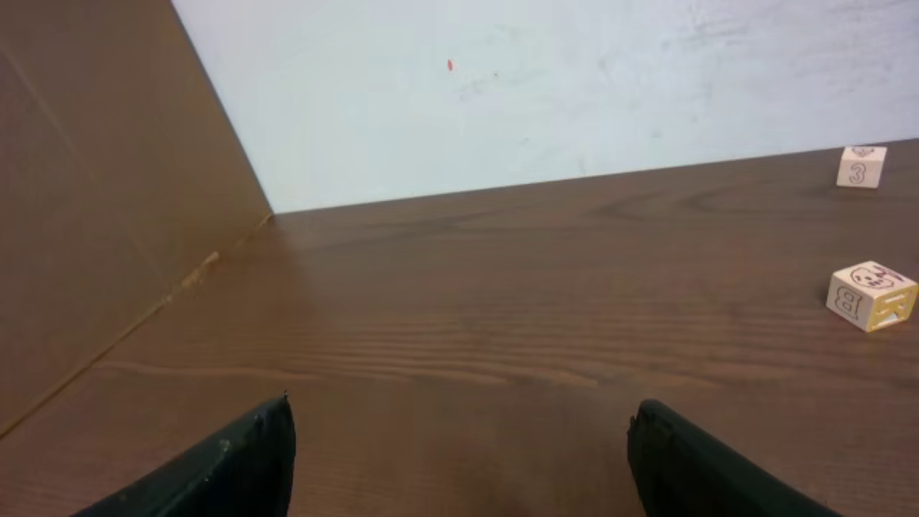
Measured sideways from the fingers, the position of the cube @ (872, 293) is 25 cm right.
The forward offset of the cube @ (872, 293) from the gripper's fingertips along the gripper's pointing direction is 17 cm.
